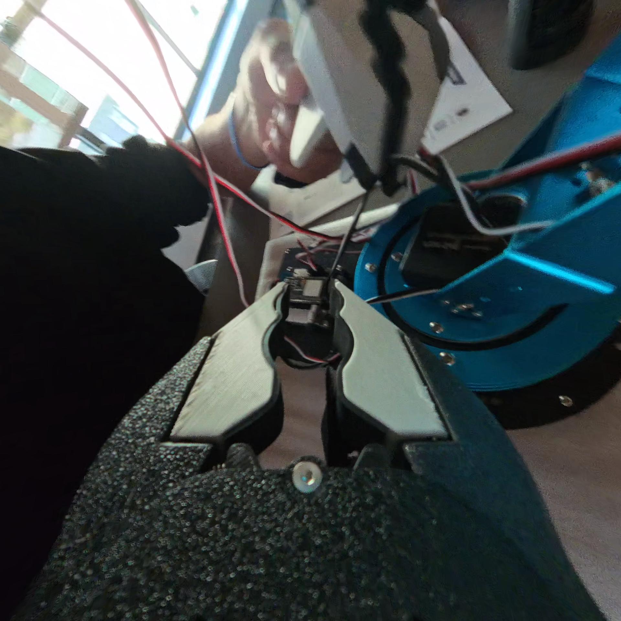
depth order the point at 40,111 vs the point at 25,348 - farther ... the point at 40,111
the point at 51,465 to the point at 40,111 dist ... 1966 millimeters
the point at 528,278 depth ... 74 millimeters
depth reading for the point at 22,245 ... 260 millimeters
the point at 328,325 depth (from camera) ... 238 millimeters
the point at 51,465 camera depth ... 248 millimeters
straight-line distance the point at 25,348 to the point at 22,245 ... 103 millimeters
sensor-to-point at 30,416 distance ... 241 millimeters
